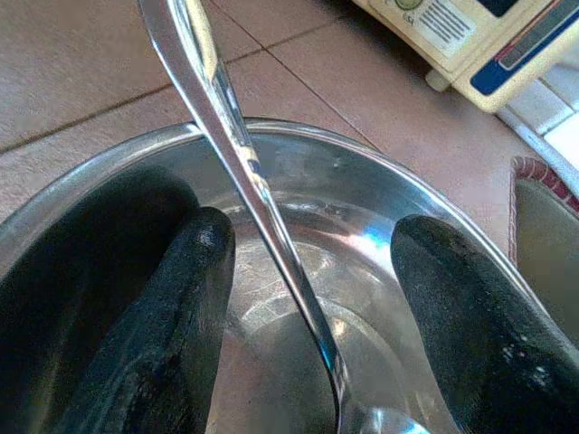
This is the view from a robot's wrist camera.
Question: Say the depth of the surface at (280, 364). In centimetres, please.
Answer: 11.8 cm

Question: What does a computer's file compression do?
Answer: Makes files take less space.

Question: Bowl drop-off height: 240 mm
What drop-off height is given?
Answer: The drop-off height given is 240 mm.

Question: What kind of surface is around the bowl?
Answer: It is a surface of brownish-pink tiles with thin dark lines between them.

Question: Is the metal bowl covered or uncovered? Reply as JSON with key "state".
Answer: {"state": "uncovered"}

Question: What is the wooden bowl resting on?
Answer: The bowl is metal, on a tiled surface.

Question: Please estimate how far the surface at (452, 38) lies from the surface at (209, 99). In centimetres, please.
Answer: 22.1 cm

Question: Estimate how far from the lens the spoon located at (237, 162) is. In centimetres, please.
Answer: 8.5 cm

